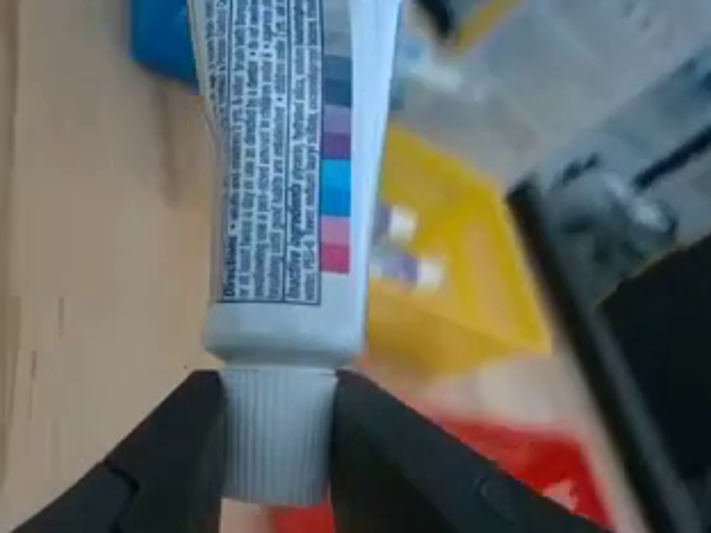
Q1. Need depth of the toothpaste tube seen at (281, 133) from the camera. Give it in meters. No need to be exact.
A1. 0.10m

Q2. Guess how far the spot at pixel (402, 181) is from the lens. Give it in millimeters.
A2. 414mm

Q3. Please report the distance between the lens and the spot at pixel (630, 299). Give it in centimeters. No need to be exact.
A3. 292cm

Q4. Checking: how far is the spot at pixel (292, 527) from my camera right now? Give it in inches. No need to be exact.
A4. 10in

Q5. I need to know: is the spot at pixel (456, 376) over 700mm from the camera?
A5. nope

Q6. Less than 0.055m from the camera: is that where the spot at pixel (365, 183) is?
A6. nope

